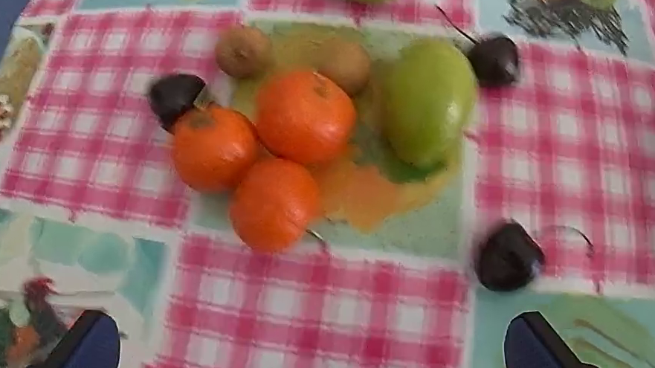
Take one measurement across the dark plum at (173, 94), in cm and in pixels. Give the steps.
Actual size ≈ 2.6 cm
Opposite edges: (154, 114), (193, 75)
Size in the image = √((193 − 154)² + (114 − 75)²) = 55 px
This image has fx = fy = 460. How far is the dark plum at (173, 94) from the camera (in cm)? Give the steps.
Depth = focal length × actual size / size in the image = 460 × 2.6 / 55 = 21.7 cm
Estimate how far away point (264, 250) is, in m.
0.17
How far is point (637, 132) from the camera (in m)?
0.19
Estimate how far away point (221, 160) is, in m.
0.18
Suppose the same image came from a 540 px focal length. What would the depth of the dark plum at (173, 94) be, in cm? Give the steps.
Depth = focal length × actual size / size in the image = 540 × 2.6 / 55 = 25.5 cm
